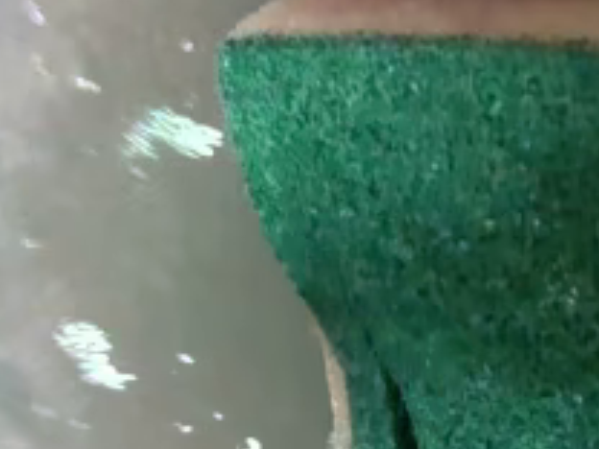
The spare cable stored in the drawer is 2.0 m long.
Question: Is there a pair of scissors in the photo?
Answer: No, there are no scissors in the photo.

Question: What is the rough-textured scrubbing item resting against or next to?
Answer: It is next to a shiny grey surface with bright reflections.

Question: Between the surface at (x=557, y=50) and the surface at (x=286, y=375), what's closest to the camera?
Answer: surface at (x=557, y=50)

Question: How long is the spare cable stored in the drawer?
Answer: The spare cable is 2.0 m long.

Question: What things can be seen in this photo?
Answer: A green scouring sponge with a pale tan layer and a shiny grey surface with bright glints are in view.

